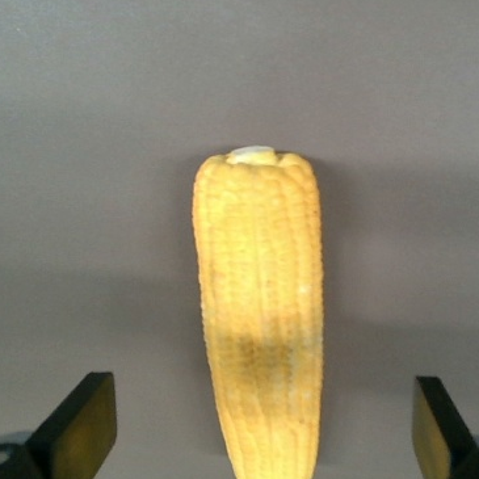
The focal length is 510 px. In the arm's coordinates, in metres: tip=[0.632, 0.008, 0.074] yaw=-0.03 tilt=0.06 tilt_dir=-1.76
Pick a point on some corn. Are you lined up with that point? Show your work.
Corn: pixel (256, 197)
Spot straight below the gripper: (274, 340)
Error right in the image ≈ -0.006 m
Error up in the image ≈ 0.057 m
Image right, in the arm's axes = (cos(yaw), sin(yaw)) = (cos(-0.03), sin(-0.03)) = (1.000, -0.030)
Image up, in the arm's axes = (-sin(yaw), cos(yaw)) = (0.030, 1.000)
Move = error right · image right + error up · image up = -0.006 · (1.000, -0.030) + 0.057 · (0.030, 1.000) = (-0.004, 0.057) m
New position = tip + move = (0.632, 0.008) + (-0.004, 0.057) = (0.628, 0.065) m
Distance to move = √((-0.004)² + 0.057²) = 0.057 m
Lined up (within 0.02 m)? 0.057 ≥ 0.02, so no
